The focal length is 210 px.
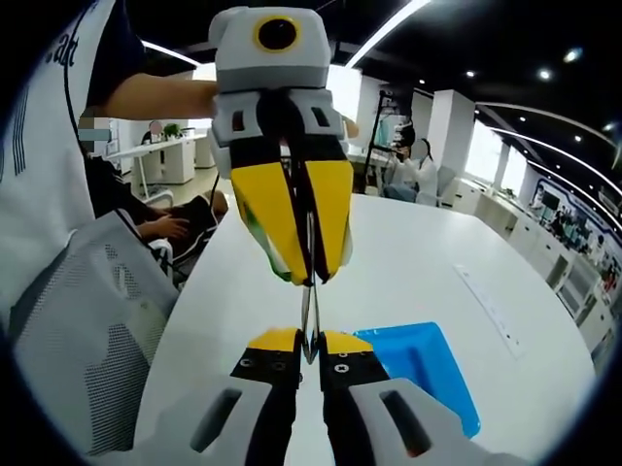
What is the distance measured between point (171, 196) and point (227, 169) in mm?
1127

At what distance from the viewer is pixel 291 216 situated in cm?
7.3

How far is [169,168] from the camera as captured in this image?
2.626m

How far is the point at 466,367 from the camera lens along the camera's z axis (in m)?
0.197

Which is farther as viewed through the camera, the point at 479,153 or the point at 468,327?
the point at 479,153

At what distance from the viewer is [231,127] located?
9.0 centimetres

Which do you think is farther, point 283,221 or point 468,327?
point 468,327

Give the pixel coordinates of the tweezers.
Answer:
(309, 325)

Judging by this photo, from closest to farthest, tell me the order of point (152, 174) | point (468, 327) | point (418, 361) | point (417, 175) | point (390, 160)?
point (418, 361) < point (468, 327) < point (417, 175) < point (390, 160) < point (152, 174)

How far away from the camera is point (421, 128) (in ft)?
12.063

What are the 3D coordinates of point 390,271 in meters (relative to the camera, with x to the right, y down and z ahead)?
(0.157, 0.068, 0.391)

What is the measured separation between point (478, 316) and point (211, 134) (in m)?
0.483

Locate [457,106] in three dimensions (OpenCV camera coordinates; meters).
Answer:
(2.845, -2.589, 2.658)

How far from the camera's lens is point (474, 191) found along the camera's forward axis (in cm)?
238.4

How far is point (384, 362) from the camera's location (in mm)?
216

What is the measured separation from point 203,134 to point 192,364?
4.672 m

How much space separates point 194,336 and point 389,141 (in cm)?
265.6

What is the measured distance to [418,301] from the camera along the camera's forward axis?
0.322 meters
